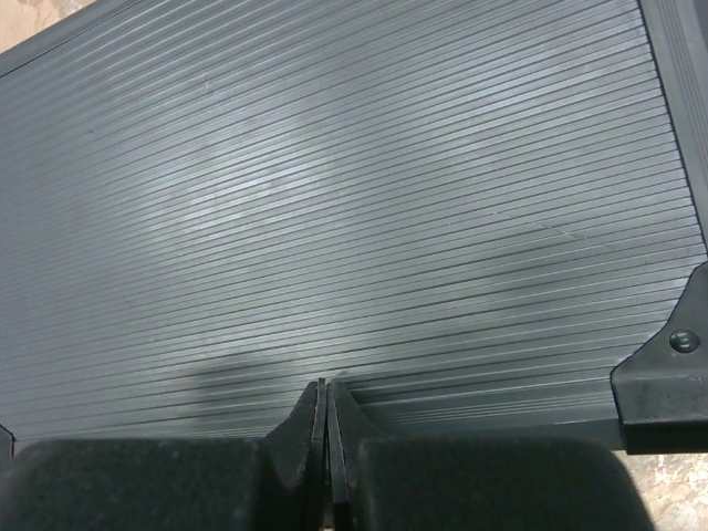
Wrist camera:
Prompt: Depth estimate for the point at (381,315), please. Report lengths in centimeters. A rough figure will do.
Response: 15

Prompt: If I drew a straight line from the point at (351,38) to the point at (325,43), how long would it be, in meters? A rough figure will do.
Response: 0.01

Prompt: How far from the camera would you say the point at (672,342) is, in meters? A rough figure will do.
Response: 0.12

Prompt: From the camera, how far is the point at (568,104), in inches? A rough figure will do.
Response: 5

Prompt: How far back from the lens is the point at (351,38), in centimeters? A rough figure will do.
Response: 16

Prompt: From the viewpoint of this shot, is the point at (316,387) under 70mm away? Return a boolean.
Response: False

